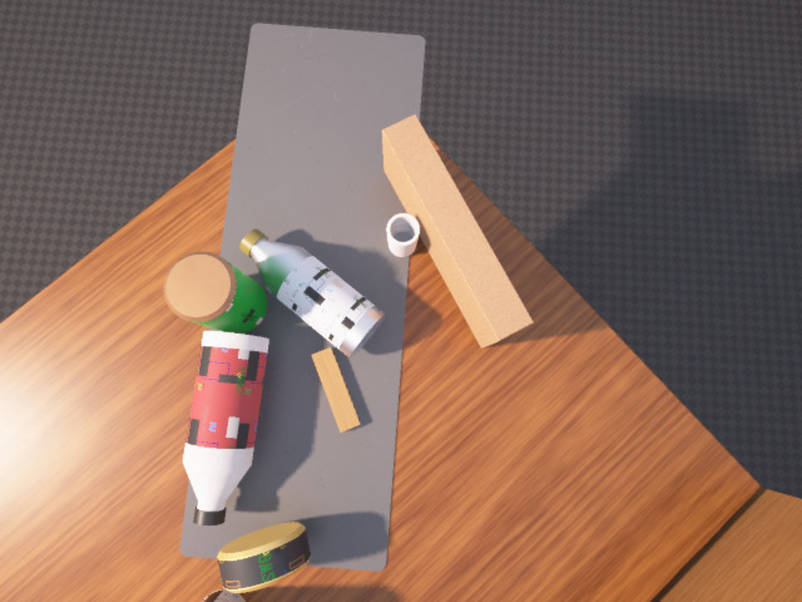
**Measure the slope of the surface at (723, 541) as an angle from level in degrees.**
Roughly 90°.

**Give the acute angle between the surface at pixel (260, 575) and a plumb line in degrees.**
Roughly 83°.

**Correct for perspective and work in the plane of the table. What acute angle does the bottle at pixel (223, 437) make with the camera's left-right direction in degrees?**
Roughly 84°.

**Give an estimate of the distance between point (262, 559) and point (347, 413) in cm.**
Roughly 16.0 centimetres.

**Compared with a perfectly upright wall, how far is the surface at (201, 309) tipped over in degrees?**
Roughly 89°.

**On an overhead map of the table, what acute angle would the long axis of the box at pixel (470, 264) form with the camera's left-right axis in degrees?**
Roughly 62°.

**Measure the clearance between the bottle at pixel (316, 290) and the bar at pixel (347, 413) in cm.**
Roughly 0.9 centimetres.

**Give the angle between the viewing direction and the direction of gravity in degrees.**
Roughly 9°.

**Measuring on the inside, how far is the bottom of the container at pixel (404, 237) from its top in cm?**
Roughly 5.2 centimetres.

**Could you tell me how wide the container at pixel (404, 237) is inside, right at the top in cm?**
Roughly 2.9 centimetres.

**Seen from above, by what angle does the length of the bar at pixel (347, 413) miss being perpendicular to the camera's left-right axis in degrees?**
Roughly 26°.

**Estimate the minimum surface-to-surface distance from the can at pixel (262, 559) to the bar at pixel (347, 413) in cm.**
Roughly 9.7 centimetres.

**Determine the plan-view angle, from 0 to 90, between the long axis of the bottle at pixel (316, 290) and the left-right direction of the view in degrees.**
Roughly 39°.

